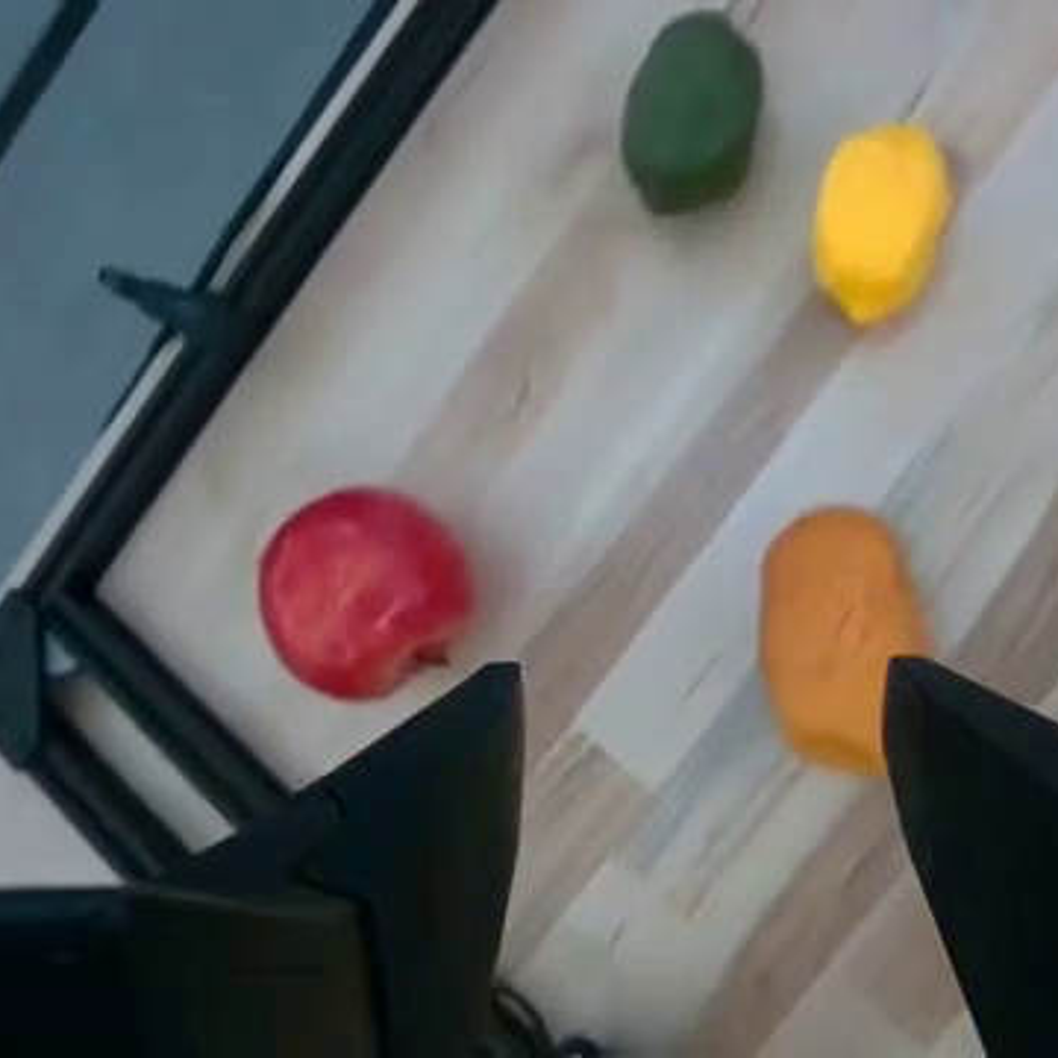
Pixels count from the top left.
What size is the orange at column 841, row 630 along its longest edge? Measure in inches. Maybe 3.4 in.
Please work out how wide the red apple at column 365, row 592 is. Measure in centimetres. roughly 7.9 cm
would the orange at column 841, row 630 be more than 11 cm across No
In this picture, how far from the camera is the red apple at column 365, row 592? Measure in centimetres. That's 34.3 cm.
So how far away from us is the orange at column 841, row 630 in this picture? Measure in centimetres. The depth is 31.1 cm.
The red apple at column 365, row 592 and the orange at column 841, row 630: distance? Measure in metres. Roughly 0.167 m.
